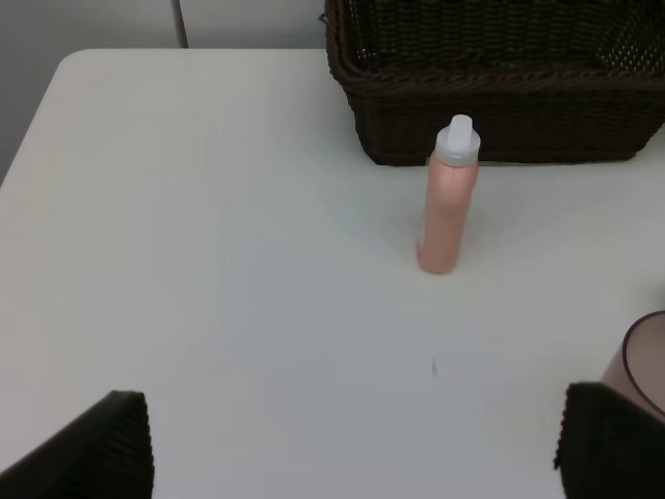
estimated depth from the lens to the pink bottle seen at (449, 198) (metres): 0.407
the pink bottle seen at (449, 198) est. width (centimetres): 2.8
